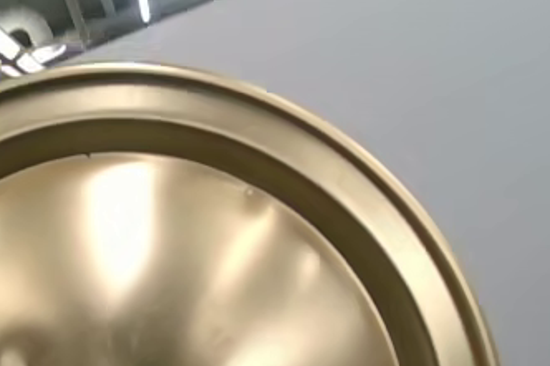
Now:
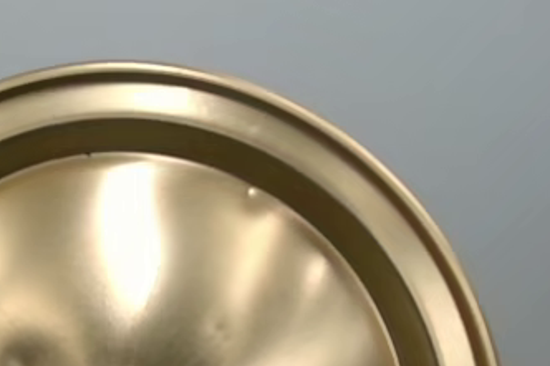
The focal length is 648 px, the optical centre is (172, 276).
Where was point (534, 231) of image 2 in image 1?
out of view
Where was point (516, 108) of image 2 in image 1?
out of view
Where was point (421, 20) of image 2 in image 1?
[468, 180]
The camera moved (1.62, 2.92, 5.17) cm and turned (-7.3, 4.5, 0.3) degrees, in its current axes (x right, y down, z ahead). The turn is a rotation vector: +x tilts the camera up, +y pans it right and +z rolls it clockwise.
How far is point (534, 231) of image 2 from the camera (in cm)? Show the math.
Same point in image 1: out of view, so can't triangulate
Depth: about 40.0 cm
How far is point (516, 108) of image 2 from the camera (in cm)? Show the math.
Same point in image 1: out of view, so can't triangulate
Depth: about 37.6 cm
